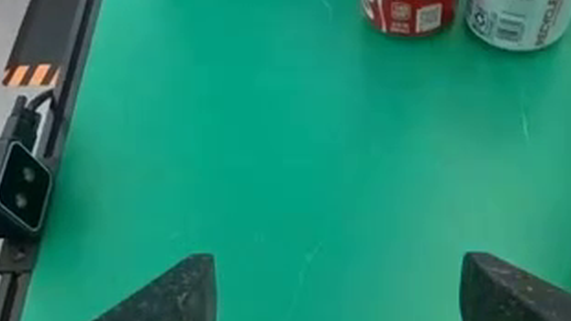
<question>What's the distance from my viewpoint to the spot at pixel (489, 309)?</question>
<answer>approx. 9.5cm</answer>
<question>Between the spot at pixel (44, 129) and the spot at pixel (419, 195), which is at greater depth?</question>
<answer>the spot at pixel (44, 129)</answer>
<question>Compute the norm of the vector from the spot at pixel (505, 94) to the spot at pixel (489, 309).</question>
<answer>approx. 30.9cm</answer>
